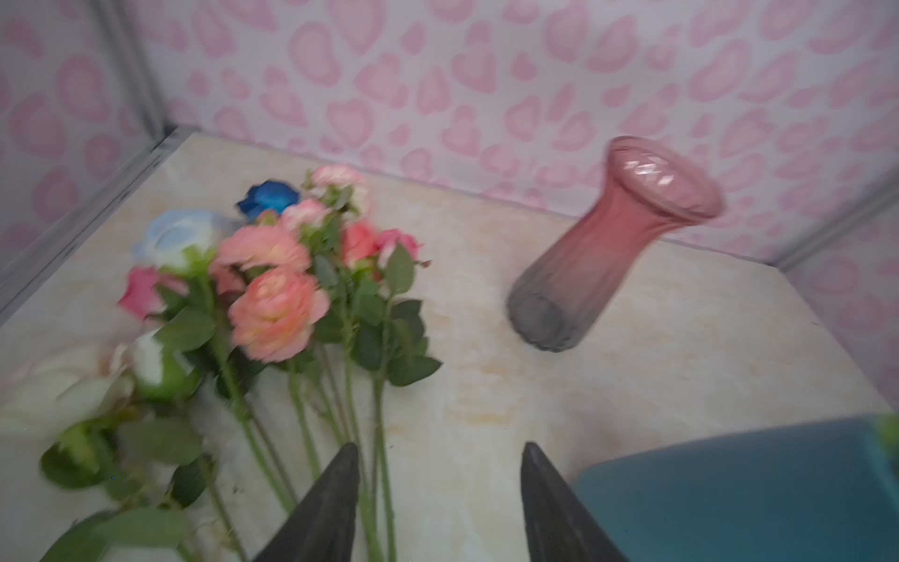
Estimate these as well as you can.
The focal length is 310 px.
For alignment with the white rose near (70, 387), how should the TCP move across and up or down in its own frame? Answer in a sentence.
The alignment correction needed for the white rose near (70, 387) in the tool frame is 25.3 cm left and 7.1 cm down.
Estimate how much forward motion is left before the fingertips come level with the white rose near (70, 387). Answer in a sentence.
The approach-axis offset between the TCP and the white rose near (70, 387) is 10.5 cm.
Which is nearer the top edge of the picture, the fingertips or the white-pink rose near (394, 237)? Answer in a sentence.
The white-pink rose near (394, 237) is closer to the top edge than the fingertips.
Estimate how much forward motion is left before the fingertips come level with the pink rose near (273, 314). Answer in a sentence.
The approach-axis offset between the TCP and the pink rose near (273, 314) is 14.9 cm.
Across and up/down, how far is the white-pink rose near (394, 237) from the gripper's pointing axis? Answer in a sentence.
The alignment correction needed for the white-pink rose near (394, 237) in the gripper's frame is 4.5 cm left and 3.3 cm down.
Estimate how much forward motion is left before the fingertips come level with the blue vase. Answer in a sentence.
The approach-axis offset between the TCP and the blue vase is 2.5 cm.
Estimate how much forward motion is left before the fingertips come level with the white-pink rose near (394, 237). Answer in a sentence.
The approach-axis offset between the TCP and the white-pink rose near (394, 237) is 28.5 cm.
